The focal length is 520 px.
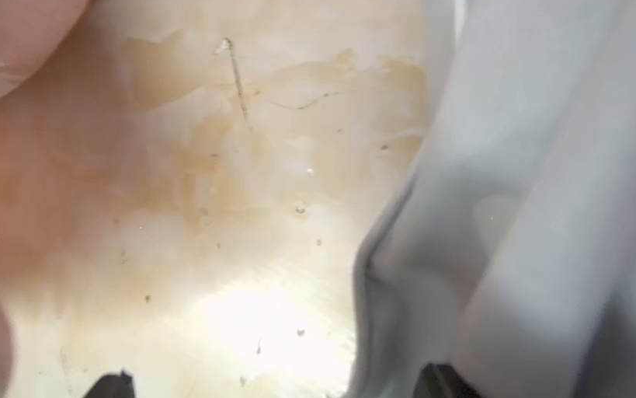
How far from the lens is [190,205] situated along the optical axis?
0.206 meters

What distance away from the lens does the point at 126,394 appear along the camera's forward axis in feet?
0.309

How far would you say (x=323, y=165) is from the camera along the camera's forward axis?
0.611 ft

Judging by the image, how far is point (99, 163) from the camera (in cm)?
22.0

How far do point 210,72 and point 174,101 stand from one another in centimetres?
2.0

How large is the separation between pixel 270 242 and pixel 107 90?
0.096m

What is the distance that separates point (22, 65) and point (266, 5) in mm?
91

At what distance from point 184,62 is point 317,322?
0.106 m

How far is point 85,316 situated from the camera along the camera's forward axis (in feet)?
0.747

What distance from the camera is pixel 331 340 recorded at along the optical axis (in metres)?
0.190

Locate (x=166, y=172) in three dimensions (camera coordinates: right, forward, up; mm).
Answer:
(-62, 209, 11)

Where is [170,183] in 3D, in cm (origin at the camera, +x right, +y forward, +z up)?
(-6.0, 20.8, 0.7)

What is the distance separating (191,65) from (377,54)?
7.6cm

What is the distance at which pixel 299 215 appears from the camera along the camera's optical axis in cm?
19.0

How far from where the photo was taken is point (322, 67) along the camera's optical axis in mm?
184

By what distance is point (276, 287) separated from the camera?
19.6 centimetres

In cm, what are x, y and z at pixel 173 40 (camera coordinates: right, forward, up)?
(-5.9, 20.3, 6.1)
